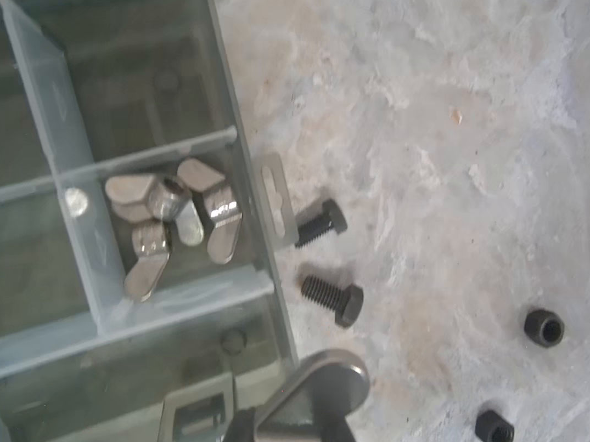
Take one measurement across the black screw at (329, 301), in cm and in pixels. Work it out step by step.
Real span ≈ 3.3 cm
Opposite edges: (305, 297), (361, 308)
Apparent span = √((361 − 305)² + (308 − 297)²) = 57 px
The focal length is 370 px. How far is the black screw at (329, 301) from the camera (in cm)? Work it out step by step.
Distance = focal length × real span / apparent span = 370 × 3.3 / 57 = 21.4 cm
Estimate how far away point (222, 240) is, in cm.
19.7
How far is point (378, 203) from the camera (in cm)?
23.1
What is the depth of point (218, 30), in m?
0.188
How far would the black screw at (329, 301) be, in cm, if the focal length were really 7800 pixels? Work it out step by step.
Distance = focal length × real span / apparent span = 7800 × 3.3 / 57 = 451.6 cm
